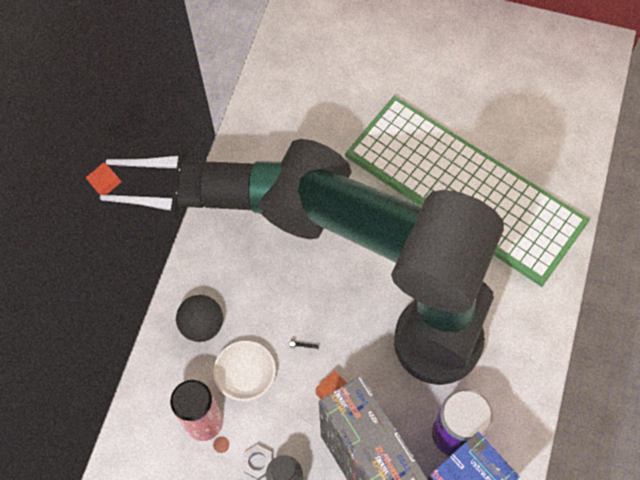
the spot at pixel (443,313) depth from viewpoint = 113 cm
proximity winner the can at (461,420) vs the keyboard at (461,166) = the can
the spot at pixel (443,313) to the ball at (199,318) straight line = 35 cm
